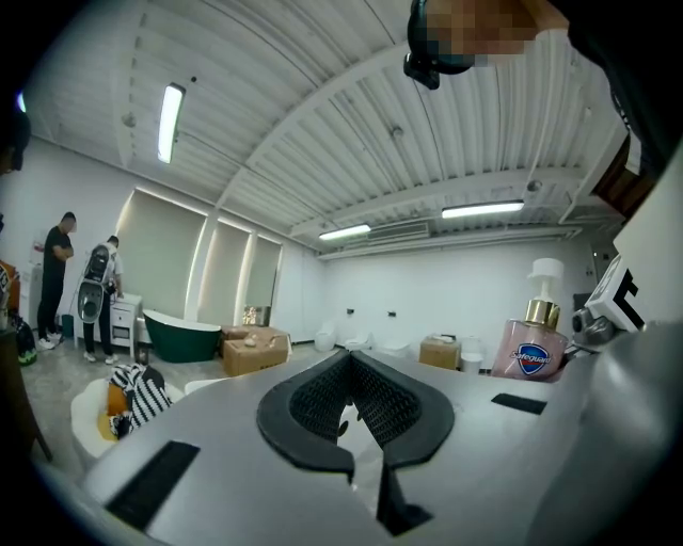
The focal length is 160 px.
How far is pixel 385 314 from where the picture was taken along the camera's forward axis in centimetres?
355.3

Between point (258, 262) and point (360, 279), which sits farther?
point (360, 279)

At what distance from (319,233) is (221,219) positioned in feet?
7.279

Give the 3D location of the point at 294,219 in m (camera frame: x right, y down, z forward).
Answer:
(-1.073, -1.170, 3.333)

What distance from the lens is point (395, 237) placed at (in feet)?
10.410

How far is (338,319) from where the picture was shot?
4240 mm

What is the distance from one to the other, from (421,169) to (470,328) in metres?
2.895

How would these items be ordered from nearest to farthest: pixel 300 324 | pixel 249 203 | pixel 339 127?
pixel 339 127 < pixel 249 203 < pixel 300 324

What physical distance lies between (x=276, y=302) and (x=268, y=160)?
294.6 cm

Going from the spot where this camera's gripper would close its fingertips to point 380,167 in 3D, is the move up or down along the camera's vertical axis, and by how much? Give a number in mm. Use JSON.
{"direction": "up", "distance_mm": 1384}

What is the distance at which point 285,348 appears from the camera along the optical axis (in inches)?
85.88

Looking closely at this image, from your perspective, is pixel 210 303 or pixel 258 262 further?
pixel 258 262

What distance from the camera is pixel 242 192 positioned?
241.6cm

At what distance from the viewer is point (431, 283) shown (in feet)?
10.307

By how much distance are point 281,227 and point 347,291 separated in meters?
2.325

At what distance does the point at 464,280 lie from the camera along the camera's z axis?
2765mm

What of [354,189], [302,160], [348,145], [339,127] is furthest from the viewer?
[354,189]

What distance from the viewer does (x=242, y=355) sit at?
5.473 ft

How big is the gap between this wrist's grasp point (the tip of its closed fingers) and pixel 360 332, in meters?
3.629

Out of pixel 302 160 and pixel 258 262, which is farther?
pixel 258 262

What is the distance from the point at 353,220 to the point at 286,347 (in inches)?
103.55

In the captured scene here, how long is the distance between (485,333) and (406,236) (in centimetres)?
242.9

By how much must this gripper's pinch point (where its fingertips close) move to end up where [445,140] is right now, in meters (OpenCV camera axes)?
(1.096, -1.487, 1.157)

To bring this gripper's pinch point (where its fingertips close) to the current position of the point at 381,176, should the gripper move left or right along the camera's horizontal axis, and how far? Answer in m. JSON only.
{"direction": "right", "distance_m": 0.518}

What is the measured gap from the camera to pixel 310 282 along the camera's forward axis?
174.38 inches

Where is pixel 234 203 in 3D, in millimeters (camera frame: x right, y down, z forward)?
(-2133, -1365, 2659)

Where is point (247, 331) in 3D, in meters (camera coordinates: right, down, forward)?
(-1.629, 0.995, 2.404)
